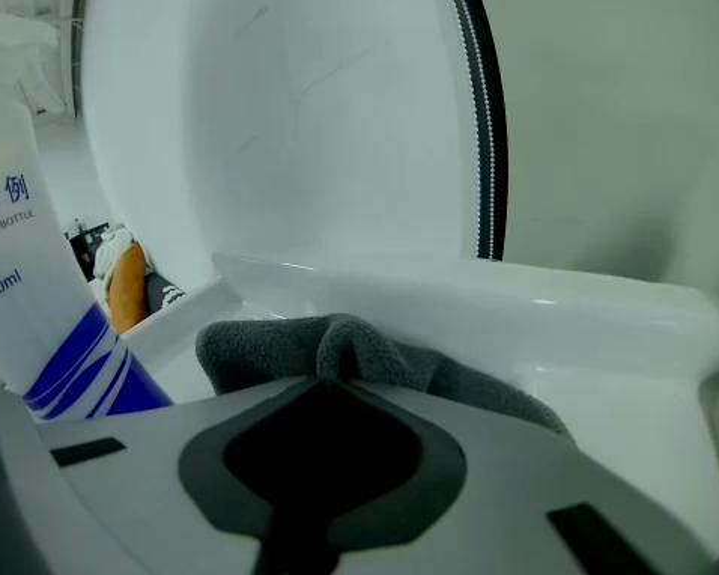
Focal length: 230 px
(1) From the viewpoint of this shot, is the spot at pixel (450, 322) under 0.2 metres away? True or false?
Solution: true
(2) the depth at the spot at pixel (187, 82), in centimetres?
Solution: 14.8
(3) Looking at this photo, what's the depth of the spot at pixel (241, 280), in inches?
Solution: 7.9
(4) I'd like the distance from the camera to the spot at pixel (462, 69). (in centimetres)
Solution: 16.6
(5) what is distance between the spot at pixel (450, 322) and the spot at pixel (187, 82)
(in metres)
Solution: 0.338
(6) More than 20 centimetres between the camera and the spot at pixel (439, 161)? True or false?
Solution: false
